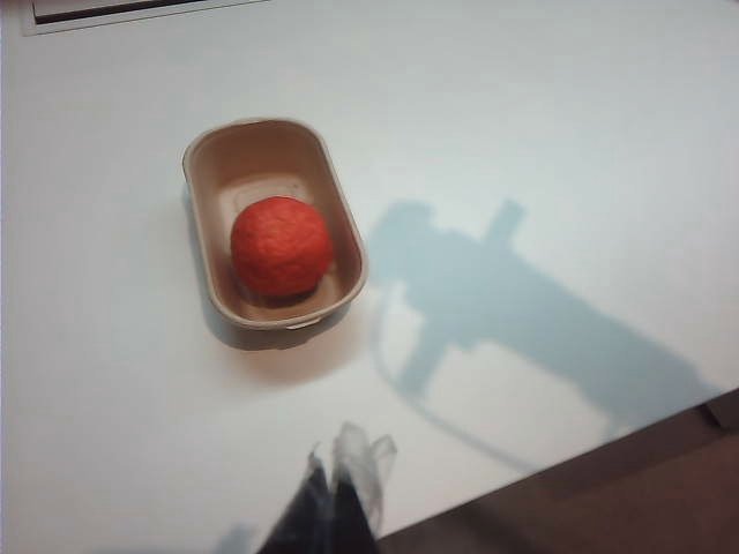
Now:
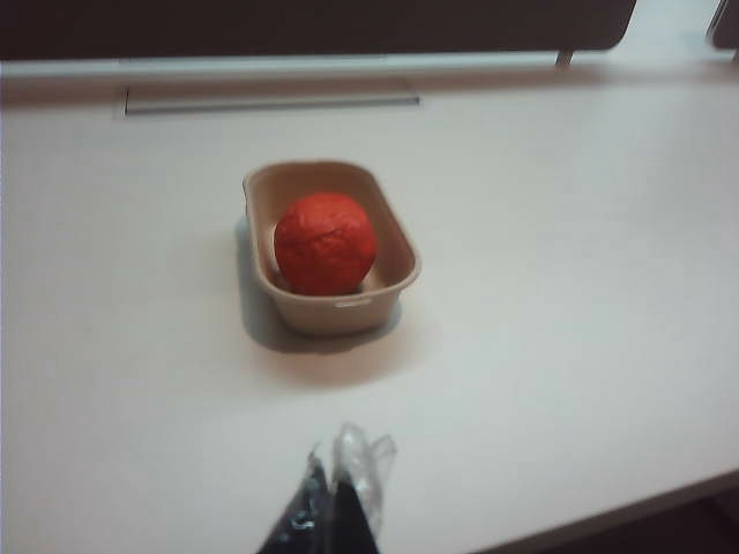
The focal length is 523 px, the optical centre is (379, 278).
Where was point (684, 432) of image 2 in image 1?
[586, 401]
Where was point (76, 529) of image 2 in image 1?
[101, 537]
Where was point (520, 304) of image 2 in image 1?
[463, 273]
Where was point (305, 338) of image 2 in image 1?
[266, 332]
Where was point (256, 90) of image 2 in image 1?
out of view
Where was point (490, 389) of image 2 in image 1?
[430, 373]
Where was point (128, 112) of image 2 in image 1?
[38, 21]
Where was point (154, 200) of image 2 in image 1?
[91, 162]
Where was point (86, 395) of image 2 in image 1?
[78, 412]
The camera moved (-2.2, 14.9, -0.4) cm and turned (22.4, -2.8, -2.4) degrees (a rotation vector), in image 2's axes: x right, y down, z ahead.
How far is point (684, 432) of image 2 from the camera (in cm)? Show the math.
Match in image 1: (586, 401)
Lens distortion: small
Corrected for the turn = (586, 401) rotated by (-22.4, 2.8, 2.4) degrees = (651, 672)
Parallax in y = 672 - 432 = 240 px
Pixels from centre = 672 - 278 = 394 px
Depth = (focal length * move down - pixels from centre * move ahead) / parallax = (523 * 14.9 - 394 * (-0.4)) / 240 = (7792.7 - (-157.6)) / 240 = 7950.3 / 240 = 33.1 cm
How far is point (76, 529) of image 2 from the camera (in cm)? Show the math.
Match in image 1: (101, 537)
Lens distortion: small
Corrected for the turn = (101, 537) rotated by (-22.4, 2.8, 2.4) degrees = (26, 840)
Parallax in y = 840 - 529 = 311 px
Pixels from centre = 840 - 278 = 562 px
Depth = (focal length * move down - pixels from centre * move ahead) / parallax = (523 * 14.9 - 562 * (-0.4)) / 311 = (7792.7 - (-224.8)) / 311 = 8017.5 / 311 = 25.8 cm
